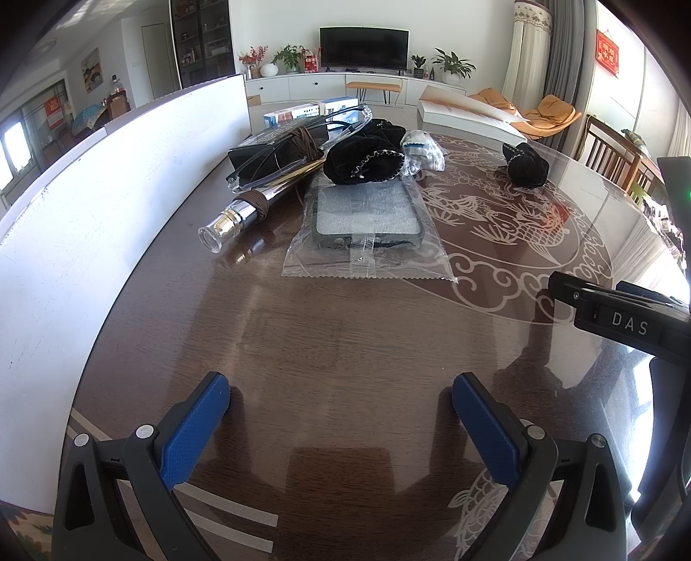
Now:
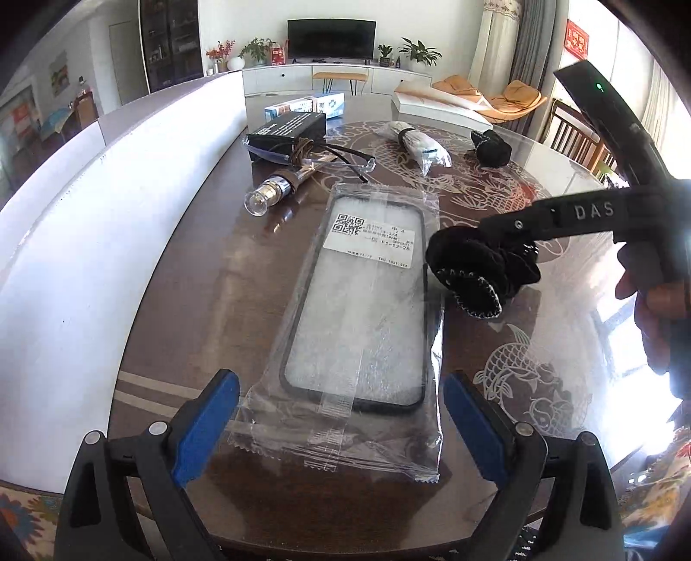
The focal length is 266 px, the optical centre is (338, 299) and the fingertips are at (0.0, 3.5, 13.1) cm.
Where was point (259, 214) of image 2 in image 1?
[215, 250]
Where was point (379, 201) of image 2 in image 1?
[363, 224]
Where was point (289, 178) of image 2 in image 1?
[254, 201]
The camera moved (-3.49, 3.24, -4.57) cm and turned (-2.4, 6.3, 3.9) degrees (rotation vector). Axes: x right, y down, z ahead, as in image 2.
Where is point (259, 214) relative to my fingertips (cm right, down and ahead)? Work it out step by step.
Same point in image 1: (215, 250)
Lens distortion: small
With the camera's turn undone = (215, 250) rotated by (2.4, -6.3, -3.9) degrees = (172, 245)
Disparity in x = 172 - 259 = -87 px
Pixels from centre = 172 - 338 = -166 px
Depth = (focal length * move right - pixels from centre * move ahead) / disparity = (266 * (-3.49) - (-166) * (-4.57)) / (-87) = (-928.34 - 758.62) / (-87) = -1686.96 / (-87) = 19.4 cm
Right of the camera: about -6.1 cm
Down from the camera: about -6.6 cm
Offset = (right, down, depth) - fingertips = (-6.1, -6.6, 19.4) - (0.0, 3.5, 13.1) = (-6.1, -10.1, 6.3) cm
Between the fingers? no
